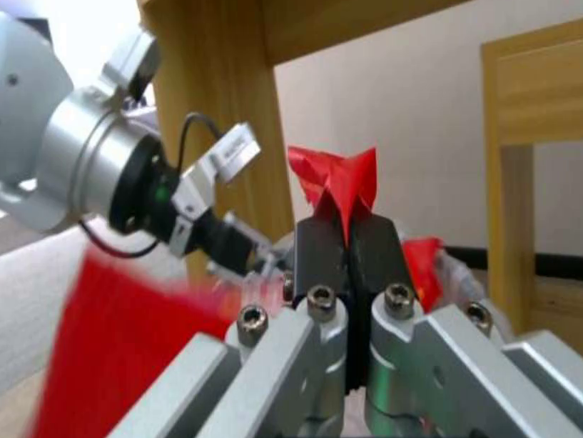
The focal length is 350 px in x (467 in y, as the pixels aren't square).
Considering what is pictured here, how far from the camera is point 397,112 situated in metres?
1.01

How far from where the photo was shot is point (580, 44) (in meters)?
0.31

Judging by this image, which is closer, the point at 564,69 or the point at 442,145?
the point at 564,69

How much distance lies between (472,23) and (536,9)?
0.447 feet

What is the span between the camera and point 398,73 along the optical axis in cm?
98.8

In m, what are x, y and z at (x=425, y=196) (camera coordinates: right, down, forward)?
(0.404, -0.050, 1.024)

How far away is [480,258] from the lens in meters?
0.96

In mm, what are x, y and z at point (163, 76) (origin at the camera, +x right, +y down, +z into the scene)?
(-284, -239, 781)

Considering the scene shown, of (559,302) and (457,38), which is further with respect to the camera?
(457,38)

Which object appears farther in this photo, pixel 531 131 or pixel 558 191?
pixel 558 191

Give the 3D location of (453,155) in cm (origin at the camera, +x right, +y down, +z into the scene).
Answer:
(45.3, -13.3, 94.4)

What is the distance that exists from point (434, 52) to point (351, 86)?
264 mm

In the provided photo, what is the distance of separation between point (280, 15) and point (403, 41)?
34.8 cm

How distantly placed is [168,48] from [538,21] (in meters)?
0.85

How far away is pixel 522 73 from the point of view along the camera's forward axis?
13.33 inches

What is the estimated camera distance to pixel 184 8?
81.0cm

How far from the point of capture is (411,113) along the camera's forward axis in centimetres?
99.0

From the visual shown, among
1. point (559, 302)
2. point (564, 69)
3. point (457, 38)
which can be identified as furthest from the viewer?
point (457, 38)

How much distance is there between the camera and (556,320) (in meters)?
0.60

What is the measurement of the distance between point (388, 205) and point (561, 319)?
568 mm

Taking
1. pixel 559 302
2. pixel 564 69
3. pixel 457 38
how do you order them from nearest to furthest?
pixel 564 69, pixel 559 302, pixel 457 38

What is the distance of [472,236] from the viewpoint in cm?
96.7

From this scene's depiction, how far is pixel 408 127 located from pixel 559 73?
2.291ft
